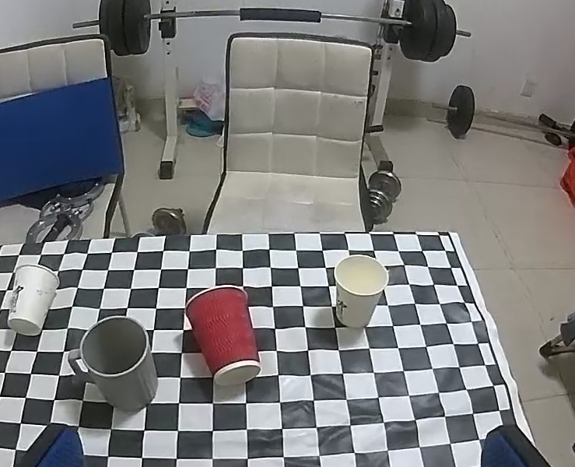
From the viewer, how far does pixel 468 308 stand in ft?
2.413

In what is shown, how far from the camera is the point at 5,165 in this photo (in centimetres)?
125.3

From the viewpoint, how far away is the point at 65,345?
2.076 feet

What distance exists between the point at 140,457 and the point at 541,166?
8.805 feet

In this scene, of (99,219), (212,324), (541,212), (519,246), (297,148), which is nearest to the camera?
(212,324)

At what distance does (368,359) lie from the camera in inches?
25.80

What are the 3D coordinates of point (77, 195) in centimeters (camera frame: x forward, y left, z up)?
(134.3, 62.6, 12.5)

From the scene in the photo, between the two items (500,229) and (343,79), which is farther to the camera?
(500,229)

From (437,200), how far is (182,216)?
3.743 ft

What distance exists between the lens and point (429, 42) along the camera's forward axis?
6.317 ft

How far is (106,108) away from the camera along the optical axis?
1.316m

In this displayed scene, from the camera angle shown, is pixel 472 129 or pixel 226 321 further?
pixel 472 129

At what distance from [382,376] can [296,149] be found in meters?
0.905

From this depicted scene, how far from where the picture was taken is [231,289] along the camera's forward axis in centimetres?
62.7

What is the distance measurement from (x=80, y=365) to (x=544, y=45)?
288.2 centimetres

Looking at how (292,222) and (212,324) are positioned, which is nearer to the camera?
(212,324)

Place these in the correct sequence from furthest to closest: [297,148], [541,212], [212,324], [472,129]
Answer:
1. [472,129]
2. [541,212]
3. [297,148]
4. [212,324]

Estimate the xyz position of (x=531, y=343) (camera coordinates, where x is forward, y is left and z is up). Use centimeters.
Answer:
(157.8, -90.6, -38.4)

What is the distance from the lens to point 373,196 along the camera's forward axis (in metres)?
1.941

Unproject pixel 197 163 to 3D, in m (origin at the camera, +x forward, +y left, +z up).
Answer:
(2.216, 0.420, 0.335)

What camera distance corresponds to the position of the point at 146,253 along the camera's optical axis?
30.56 inches

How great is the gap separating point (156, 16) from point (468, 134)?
1824mm

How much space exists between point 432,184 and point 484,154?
1.740 feet
